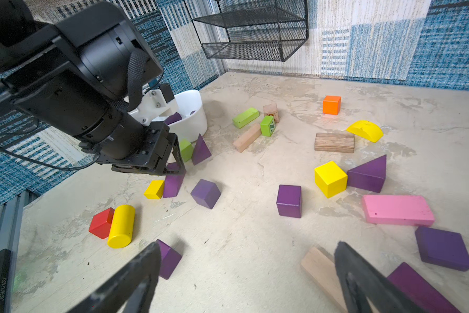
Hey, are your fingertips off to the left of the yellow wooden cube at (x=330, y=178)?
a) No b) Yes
b
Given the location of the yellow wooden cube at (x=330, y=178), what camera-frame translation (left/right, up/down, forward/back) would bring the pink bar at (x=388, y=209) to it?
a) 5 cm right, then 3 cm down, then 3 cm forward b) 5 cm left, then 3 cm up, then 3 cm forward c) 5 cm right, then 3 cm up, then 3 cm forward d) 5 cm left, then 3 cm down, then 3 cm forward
b
